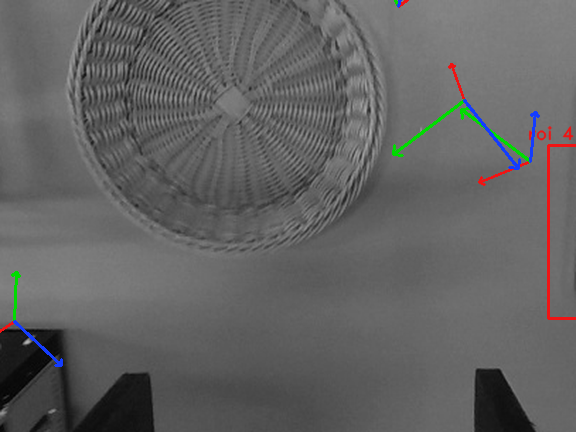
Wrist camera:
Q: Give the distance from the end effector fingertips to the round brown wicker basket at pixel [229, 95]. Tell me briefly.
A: Distance is 42.4 centimeters.
